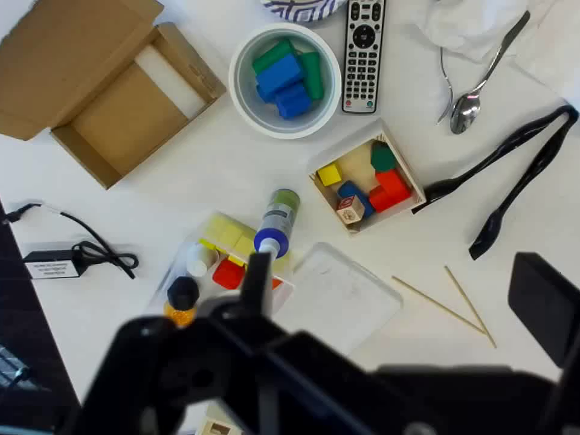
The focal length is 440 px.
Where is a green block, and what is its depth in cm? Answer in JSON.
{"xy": [280, 50], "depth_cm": 60.4}
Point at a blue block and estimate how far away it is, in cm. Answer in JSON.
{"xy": [286, 73], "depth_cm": 59.4}
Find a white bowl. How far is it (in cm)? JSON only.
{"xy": [258, 112], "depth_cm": 67.4}
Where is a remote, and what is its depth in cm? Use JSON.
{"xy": [360, 91], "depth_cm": 64.9}
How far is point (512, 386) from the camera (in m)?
0.09
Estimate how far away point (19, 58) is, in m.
0.52
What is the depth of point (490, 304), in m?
0.83
